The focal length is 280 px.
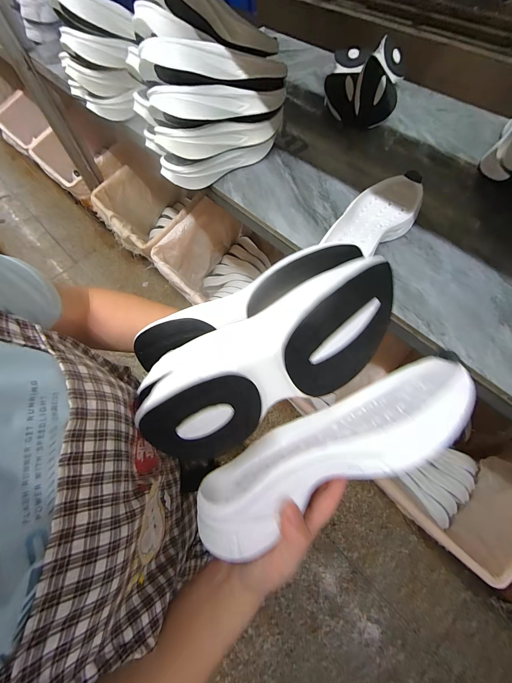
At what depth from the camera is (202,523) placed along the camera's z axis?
9.86 inches

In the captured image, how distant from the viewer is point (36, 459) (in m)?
0.190

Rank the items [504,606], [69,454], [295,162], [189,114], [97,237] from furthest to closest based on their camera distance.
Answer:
[97,237] → [504,606] → [295,162] → [189,114] → [69,454]

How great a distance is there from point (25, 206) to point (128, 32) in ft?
6.443

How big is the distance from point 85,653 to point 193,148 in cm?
64.2

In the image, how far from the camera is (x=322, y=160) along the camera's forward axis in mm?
712

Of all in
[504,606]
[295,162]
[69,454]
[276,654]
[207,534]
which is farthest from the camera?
[276,654]

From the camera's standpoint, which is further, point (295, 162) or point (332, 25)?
point (332, 25)

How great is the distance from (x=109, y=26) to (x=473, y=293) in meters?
0.873

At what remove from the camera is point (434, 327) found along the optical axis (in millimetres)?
433

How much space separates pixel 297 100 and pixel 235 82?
31.9 centimetres

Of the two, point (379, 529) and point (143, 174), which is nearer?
point (379, 529)

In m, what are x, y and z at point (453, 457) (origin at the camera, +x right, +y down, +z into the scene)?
(0.669, 0.391, 0.958)

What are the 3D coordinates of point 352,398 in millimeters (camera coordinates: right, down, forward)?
(108, 64, 318)

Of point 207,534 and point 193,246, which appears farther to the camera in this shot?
point 193,246

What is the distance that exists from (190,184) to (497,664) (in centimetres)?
166.1

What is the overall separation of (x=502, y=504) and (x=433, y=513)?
0.205m

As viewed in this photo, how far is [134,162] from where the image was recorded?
1.400 metres

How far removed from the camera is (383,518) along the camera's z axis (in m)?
1.100

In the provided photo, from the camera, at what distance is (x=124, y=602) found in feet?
0.721

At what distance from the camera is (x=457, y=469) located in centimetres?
95.0

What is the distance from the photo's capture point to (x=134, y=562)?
22.6cm

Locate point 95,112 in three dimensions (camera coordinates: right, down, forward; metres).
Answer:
(-0.386, -0.551, 0.681)
